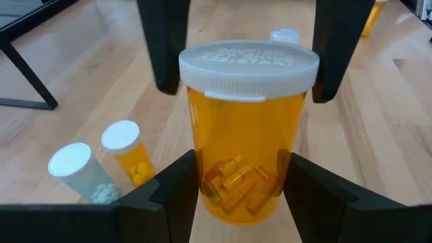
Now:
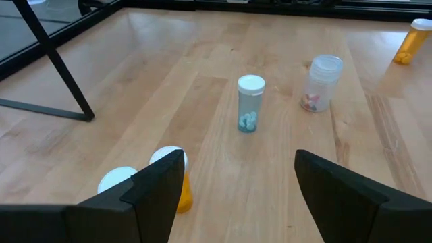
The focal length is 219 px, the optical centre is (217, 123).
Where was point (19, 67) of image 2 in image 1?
out of view
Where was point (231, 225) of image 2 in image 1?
hidden
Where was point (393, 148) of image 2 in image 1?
[349, 114]
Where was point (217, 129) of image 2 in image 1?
[181, 108]
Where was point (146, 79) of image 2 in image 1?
[112, 65]
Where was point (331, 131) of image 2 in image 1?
hidden
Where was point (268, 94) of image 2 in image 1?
hidden
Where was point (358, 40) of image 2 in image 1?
hidden
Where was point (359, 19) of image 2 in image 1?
out of view
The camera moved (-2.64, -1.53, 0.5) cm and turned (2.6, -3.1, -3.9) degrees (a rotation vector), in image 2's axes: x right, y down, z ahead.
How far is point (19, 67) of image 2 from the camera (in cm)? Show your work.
Match in image 1: out of view, so can't triangulate
Depth ≈ 36.3 cm
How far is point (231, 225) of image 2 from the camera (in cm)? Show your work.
Match in image 1: hidden, so can't triangulate
Depth ≈ 17.7 cm
